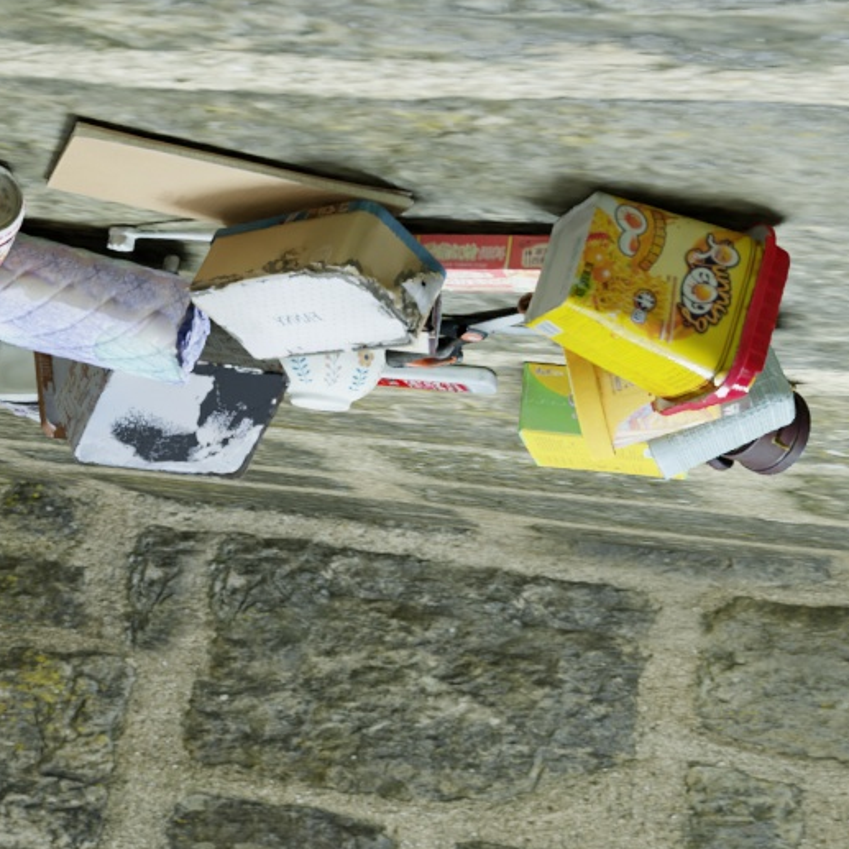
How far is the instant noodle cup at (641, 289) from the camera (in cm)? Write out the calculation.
Endpoints: (538, 279), (772, 335)
Physical size: about 14.6 cm
Size in the image = sqrt((772 - 538)^2 + (335 - 279)^2) = 241 px
Focal length: about 1510 px
Distance from the camera = focal length * physical size / size in the image = 1510 * 14.6 / 241 = 91.5 cm
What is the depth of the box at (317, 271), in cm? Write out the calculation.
Endpoints: (190, 296), (444, 271)
Physical size: about 16.7 cm
Size in the image = sqrt((444 - 190)^2 + (296 - 271)^2) = 255 px
Distance from the camera = focal length * physical size / size in the image = 1510 * 16.7 / 255 = 98.9 cm
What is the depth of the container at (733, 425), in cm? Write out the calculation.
Endpoints: (660, 474), (788, 382)
Physical size: about 11.8 cm
Size in the image = sqrt((788 - 660)^2 + (474 - 382)^2) = 158 px
Distance from the camera = focal length * physical size / size in the image = 1510 * 11.8 / 158 = 112.8 cm
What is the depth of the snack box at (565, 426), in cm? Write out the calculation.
Endpoints: (524, 364), (663, 477)
Physical size: about 17.5 cm
Size in the image = sqrt((663 - 524)^2 + (477 - 364)^2) = 179 px
Distance from the camera = focal length * physical size / size in the image = 1510 * 17.5 / 179 = 147.6 cm
